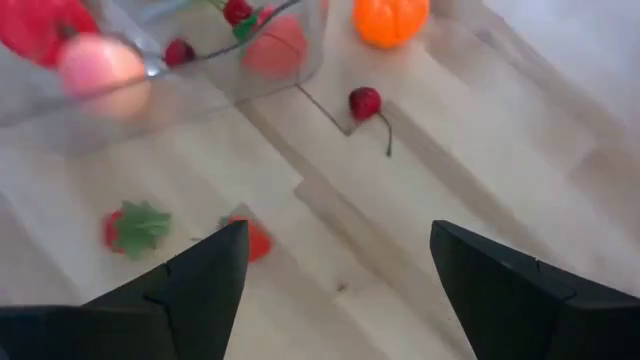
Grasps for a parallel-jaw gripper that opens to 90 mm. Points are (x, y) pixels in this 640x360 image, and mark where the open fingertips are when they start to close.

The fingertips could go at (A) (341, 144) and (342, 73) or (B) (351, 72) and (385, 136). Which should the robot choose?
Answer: B

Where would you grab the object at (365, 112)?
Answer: [[334, 99], [394, 113]]

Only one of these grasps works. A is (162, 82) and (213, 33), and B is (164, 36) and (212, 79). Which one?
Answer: B

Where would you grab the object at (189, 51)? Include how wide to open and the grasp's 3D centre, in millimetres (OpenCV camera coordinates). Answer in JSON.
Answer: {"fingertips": [[164, 36], [207, 84]], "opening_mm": 54, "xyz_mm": [-103, -92, 248]}

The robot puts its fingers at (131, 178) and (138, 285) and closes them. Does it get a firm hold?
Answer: Yes

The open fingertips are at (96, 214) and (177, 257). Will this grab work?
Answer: Yes

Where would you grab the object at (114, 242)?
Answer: [[139, 193], [140, 268]]

